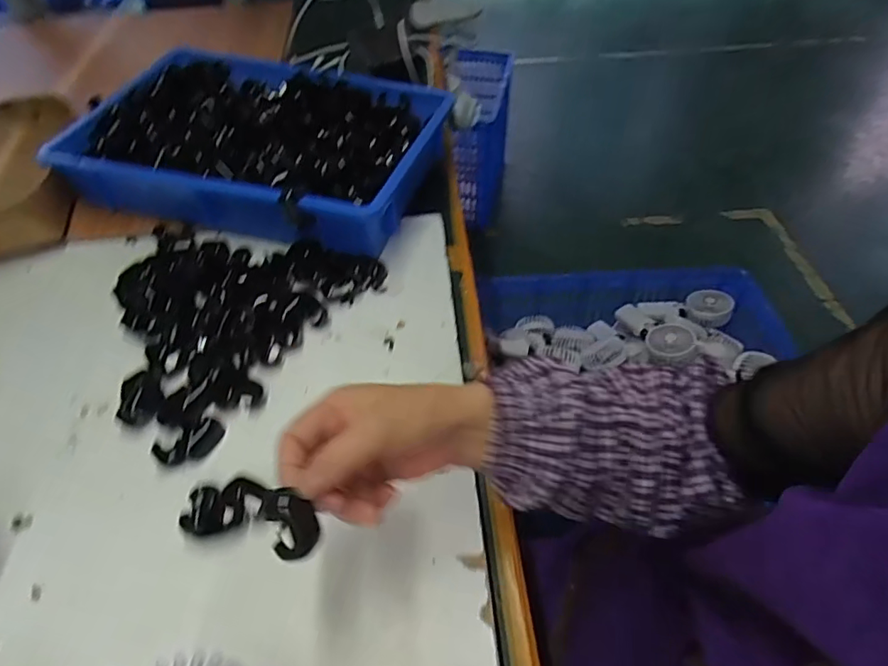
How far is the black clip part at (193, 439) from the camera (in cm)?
45.7
